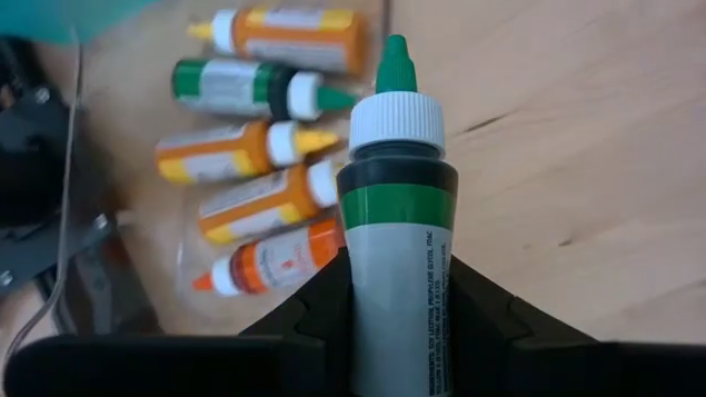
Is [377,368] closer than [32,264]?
Yes

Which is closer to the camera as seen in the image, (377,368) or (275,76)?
(377,368)

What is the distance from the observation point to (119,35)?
287mm

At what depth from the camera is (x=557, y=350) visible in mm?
47

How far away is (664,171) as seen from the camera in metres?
0.21

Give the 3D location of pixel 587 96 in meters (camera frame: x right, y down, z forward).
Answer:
(0.141, -0.061, 0.213)

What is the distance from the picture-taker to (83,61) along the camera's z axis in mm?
296

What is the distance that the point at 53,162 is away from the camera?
275mm

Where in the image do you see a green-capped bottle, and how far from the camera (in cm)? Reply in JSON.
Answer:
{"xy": [394, 221], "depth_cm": 8.3}

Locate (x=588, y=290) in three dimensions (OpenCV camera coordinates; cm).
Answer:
(14.5, 5.7, 21.8)

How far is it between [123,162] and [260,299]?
0.16m

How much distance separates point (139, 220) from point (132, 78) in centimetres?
11.3

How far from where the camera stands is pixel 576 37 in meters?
0.21

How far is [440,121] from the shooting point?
0.315 feet

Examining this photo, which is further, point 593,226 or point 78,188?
point 78,188

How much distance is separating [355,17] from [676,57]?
18.5cm

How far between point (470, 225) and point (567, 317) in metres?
0.08

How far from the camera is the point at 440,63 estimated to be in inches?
9.13
